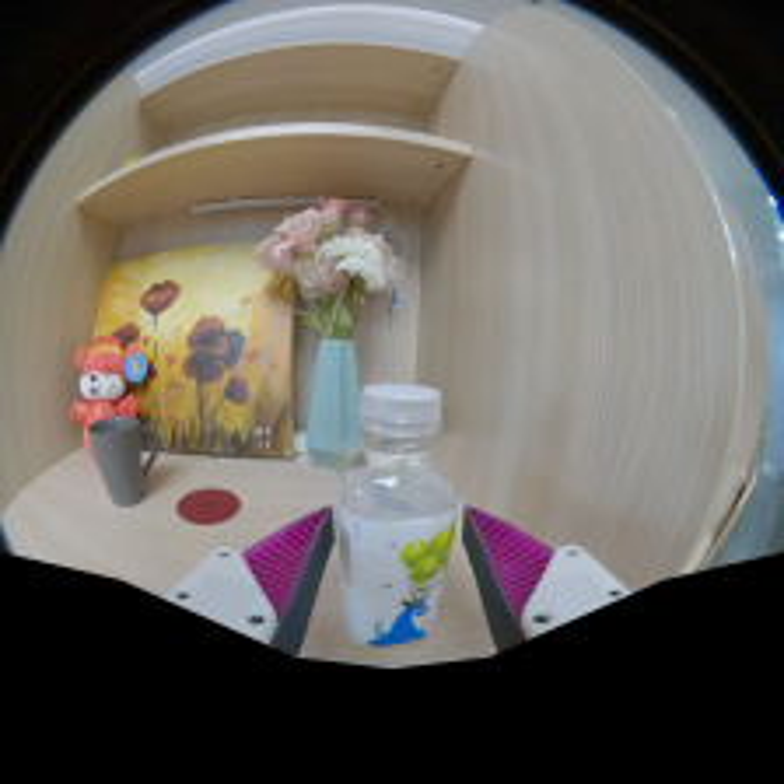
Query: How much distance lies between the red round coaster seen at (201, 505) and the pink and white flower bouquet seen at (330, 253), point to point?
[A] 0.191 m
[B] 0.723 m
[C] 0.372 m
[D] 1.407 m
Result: C
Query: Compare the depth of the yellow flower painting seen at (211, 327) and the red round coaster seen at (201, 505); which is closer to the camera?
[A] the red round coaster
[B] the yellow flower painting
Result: A
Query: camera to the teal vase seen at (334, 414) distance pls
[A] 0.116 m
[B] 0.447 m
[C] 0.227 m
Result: B
